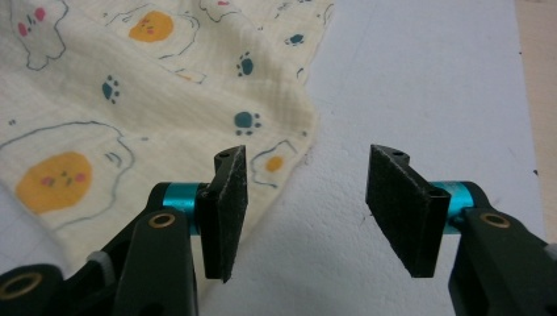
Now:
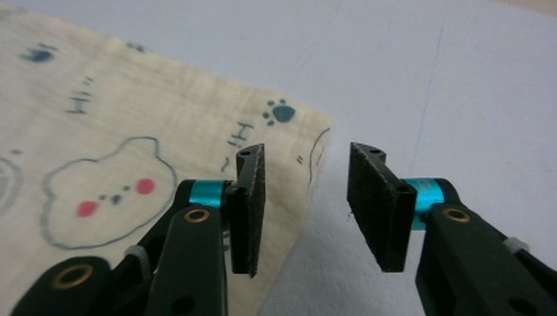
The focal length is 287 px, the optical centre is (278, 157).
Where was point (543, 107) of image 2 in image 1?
[441, 17]
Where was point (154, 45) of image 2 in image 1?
out of view
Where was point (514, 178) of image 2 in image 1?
[419, 44]
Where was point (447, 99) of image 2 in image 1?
[383, 13]
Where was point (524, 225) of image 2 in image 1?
[422, 61]
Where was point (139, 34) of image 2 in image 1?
out of view
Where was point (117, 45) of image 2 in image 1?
out of view
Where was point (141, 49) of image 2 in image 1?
out of view
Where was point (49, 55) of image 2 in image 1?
out of view
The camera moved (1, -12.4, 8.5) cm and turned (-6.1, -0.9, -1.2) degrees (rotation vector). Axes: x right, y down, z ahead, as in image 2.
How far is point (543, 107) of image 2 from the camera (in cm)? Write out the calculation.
Match in image 1: (441, 17)
Lens distortion: small
Corrected for the turn = (441, 17) rotated by (6.1, 0.9, 1.2) degrees = (461, -21)
Shift in y = -21 - 107 = -128 px
Pixels from centre = -21 - 157 = -178 px
Depth = (focal length * move down - pixels from centre * move ahead) / shift = (287 * (-12.4) - (-178) * 8.5) / (-128) = (-3558.8 - (-1513)) / (-128) = -2045.8 / (-128) = 16.0 cm
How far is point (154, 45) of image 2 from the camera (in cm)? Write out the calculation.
Match in image 1: out of view, so can't triangulate
Depth ≈ 17.2 cm
